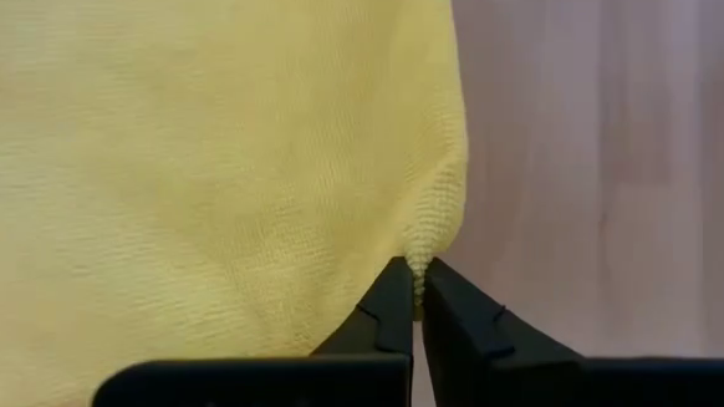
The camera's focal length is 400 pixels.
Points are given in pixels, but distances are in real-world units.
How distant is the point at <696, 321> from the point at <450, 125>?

Around 13.6 cm.

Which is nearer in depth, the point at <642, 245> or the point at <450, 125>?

The point at <450, 125> sits closer.

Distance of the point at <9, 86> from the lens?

Estimated at 12.2 cm.

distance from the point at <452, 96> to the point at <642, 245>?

10.2 cm or so.

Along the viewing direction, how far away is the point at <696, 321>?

It's 15.9 cm away.

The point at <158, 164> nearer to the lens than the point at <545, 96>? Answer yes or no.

yes

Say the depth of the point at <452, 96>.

Close to 13.0 cm.

